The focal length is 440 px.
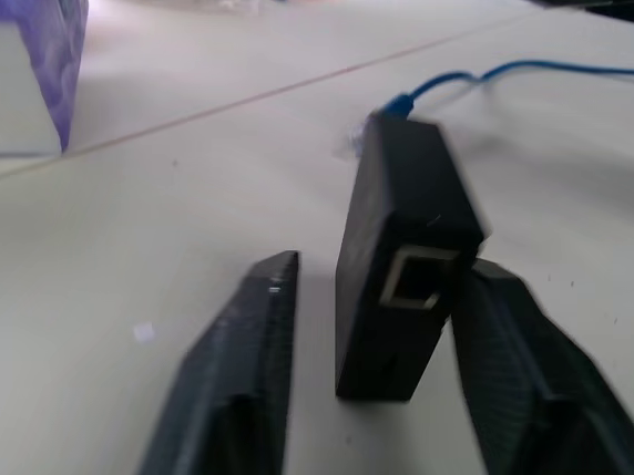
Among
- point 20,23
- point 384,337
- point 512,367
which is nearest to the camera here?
point 512,367

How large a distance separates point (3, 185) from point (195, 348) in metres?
0.14

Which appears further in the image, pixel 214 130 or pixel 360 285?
pixel 214 130

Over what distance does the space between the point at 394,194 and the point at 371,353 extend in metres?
0.04

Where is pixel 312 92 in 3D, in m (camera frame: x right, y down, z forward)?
(-0.003, -0.085, 0.253)

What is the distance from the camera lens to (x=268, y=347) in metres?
0.07

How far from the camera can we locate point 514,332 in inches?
2.67

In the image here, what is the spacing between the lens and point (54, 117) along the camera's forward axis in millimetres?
168

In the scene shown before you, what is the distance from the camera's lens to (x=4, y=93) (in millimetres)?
155

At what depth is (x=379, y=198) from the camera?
8.5cm

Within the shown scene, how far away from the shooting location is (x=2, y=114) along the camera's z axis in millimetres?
160

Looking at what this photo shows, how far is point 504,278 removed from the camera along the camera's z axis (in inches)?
3.17

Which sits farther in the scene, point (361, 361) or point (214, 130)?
point (214, 130)

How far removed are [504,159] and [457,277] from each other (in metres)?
0.15

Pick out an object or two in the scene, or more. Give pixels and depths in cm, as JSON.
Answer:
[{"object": "small black box", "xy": [401, 250], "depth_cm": 8.0}]

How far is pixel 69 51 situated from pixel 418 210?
19.7cm

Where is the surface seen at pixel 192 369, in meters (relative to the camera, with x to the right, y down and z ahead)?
(-0.019, 0.020, 0.066)

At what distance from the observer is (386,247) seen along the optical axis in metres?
0.08
